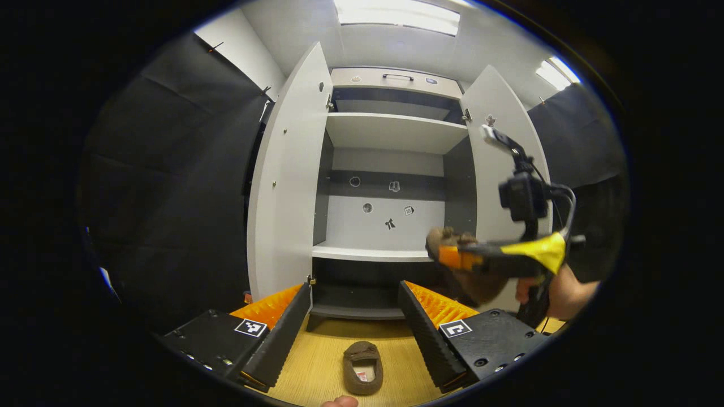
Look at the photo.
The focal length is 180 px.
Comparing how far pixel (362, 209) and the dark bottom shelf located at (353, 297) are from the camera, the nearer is the dark bottom shelf located at (353, 297).
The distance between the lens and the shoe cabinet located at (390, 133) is 58.3 cm.
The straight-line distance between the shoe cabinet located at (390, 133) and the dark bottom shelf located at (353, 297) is 64.6 cm.
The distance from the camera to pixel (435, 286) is 60.6 cm.
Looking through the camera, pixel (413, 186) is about 70.3 cm away.
